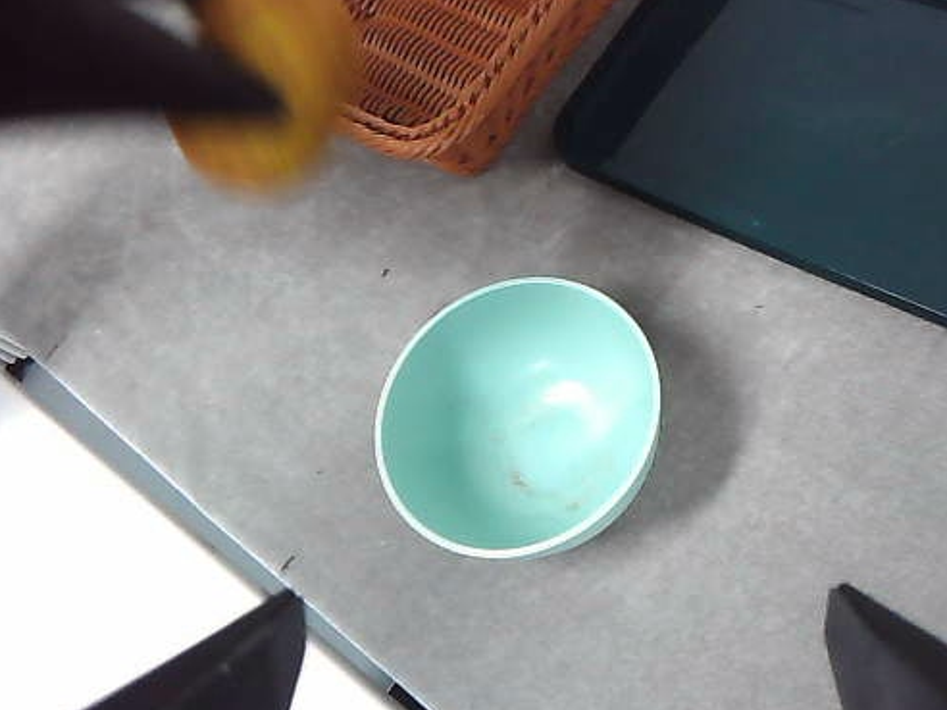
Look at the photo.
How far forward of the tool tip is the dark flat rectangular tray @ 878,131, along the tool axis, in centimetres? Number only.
31.8
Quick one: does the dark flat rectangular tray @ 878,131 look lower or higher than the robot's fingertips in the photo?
higher
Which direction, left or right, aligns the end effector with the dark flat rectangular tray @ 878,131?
right
